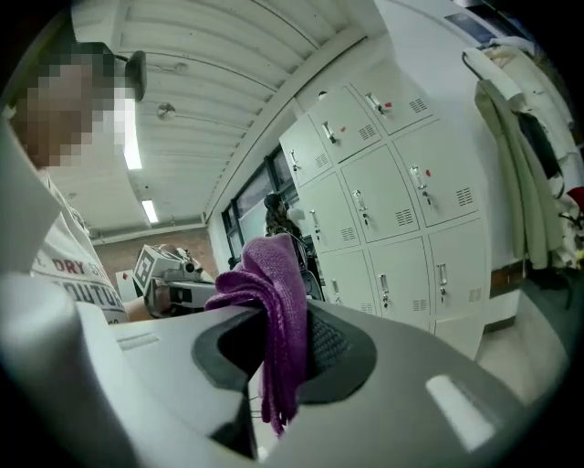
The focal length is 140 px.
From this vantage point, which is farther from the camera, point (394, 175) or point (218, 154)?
point (218, 154)

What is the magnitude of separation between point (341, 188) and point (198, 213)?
4712mm

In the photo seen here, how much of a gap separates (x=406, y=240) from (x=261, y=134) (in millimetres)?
2213

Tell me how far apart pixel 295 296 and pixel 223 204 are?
4004mm

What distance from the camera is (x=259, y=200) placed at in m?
2.74

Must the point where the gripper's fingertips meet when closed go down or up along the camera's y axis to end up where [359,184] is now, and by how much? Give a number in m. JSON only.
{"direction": "up", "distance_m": 0.299}

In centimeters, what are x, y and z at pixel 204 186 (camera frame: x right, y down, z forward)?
(-203.5, -108.6, 288.3)

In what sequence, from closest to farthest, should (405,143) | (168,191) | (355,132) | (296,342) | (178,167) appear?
(296,342), (405,143), (355,132), (178,167), (168,191)

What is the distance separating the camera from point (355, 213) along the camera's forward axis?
693 millimetres

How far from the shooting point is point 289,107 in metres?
1.42

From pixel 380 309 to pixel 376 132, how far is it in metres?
0.95

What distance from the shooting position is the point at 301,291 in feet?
0.29

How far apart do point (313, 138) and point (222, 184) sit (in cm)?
273.8

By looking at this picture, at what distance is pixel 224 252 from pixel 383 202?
4.12 metres

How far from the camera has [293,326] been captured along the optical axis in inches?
3.12

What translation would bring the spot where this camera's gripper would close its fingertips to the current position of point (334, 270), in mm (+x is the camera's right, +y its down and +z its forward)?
(281, 187, 719)

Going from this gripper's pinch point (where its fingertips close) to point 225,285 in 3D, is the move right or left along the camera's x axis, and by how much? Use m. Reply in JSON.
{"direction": "left", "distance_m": 0.043}

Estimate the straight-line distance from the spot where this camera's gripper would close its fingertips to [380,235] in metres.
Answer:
0.69

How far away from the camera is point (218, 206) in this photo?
3.54 meters

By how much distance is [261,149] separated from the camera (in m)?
2.06

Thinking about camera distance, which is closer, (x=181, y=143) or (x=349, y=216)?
(x=349, y=216)

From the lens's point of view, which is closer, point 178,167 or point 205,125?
point 205,125

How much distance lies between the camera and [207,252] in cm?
418.9

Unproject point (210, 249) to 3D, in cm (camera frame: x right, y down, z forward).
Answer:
(-270.6, 61.2, 425.3)

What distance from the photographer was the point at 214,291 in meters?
0.17

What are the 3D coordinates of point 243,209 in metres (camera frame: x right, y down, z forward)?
(-1.157, -0.537, 3.240)

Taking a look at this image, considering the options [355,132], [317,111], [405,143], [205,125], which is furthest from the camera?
[205,125]
